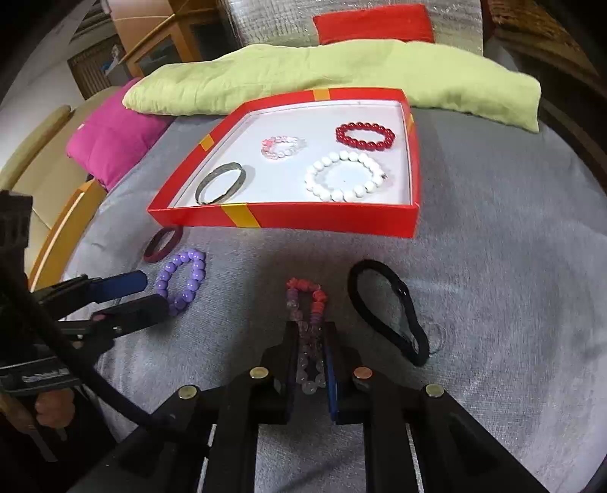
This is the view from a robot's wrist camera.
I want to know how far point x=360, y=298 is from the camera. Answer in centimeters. 12.7
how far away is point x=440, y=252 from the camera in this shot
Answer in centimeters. 13.8
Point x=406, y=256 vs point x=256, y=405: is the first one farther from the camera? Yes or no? Yes
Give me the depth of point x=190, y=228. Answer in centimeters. 21.0
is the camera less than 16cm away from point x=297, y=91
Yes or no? No
